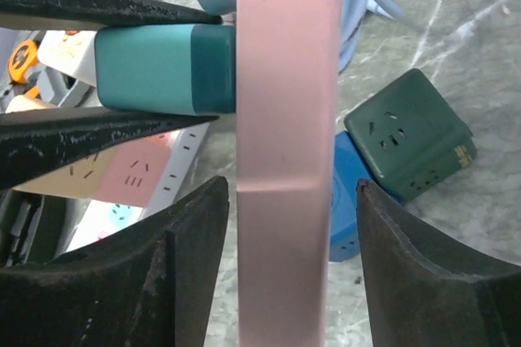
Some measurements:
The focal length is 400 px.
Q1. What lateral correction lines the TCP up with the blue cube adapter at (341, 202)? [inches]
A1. 1.0 in right.

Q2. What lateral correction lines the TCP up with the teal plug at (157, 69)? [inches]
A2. 1.5 in left.

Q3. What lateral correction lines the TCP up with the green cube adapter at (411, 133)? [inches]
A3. 2.6 in right.

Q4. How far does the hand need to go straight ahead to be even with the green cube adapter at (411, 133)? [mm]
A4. 67 mm.

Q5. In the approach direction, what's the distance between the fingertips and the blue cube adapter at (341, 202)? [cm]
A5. 3.9 cm.

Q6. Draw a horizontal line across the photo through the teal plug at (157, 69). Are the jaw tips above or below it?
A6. Below.

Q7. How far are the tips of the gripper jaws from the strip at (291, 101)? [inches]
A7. 1.8 in.

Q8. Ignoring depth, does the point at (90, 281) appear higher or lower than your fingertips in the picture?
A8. Lower.

